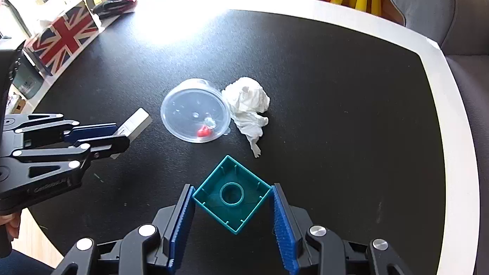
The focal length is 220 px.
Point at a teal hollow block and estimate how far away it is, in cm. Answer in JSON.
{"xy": [231, 194], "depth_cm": 11.1}
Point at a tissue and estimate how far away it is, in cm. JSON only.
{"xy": [245, 97], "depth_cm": 18.3}
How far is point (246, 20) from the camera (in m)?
0.312
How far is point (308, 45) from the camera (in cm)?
26.3
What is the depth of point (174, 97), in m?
0.170
